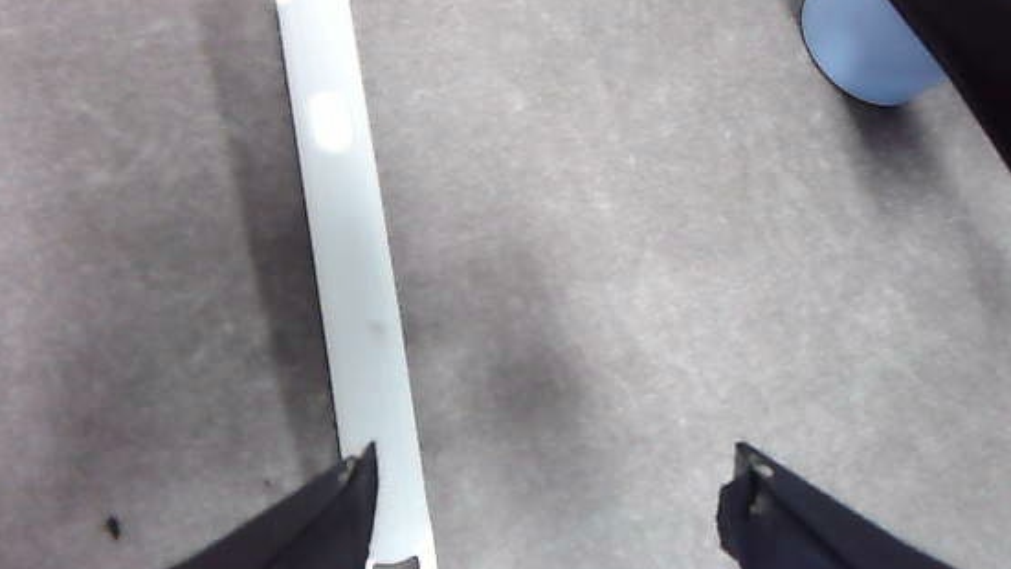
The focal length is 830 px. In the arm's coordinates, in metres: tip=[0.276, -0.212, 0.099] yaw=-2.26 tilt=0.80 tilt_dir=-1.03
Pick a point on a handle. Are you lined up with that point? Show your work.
Handle: at (349, 232)
Going straight down, the gripper lands at: (441, 537)
Gap right in the picture ≈ -0.031 m
Gap up in the picture ≈ 0.073 m
Picture right, in the arm's axes = (cos(yaw), sin(yaw)) = (cos(-2.26), sin(-2.26)) = (-0.636, -0.772)
Picture up, in the arm's axes = (-sin(yaw), cos(yaw)) = (0.772, -0.636)
Move = gap right × picture right + gap up × picture up = -0.031 × (-0.636, -0.772) + 0.073 × (0.772, -0.636) = (0.076, -0.022) m
Goal = tip + move = (0.276, -0.212) + (0.076, -0.022) = (0.352, -0.234) m
Length of the move = √(0.076² + (-0.022)²) = 0.079 m
Lined up (within 0.02 m)? 0.079 ≥ 0.02, so no
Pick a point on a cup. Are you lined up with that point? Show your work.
Cup: at (868, 26)
Going straight down, the gripper lands at: (441, 537)
Gap right in the picture ≈ 0.133 m
Gap up in the picture ≈ 0.170 m
Picture right, in the arm's axes = (cos(yaw), sin(yaw)) = (cos(-2.26), sin(-2.26)) = (-0.636, -0.772)
Picture up, in the arm's axes = (-sin(yaw), cos(yaw)) = (0.772, -0.636)
Move = gap right × picture right + gap up × picture up = 0.133 × (-0.636, -0.772) + 0.170 × (0.772, -0.636) = (0.047, -0.211) m
Goal = tip + move = (0.276, -0.212) + (0.047, -0.211) = (0.323, -0.423) m
Length of the move = √(0.047² + (-0.211)²) = 0.216 m
Lined up (within 0.02 m)? 0.216 ≥ 0.02, so no
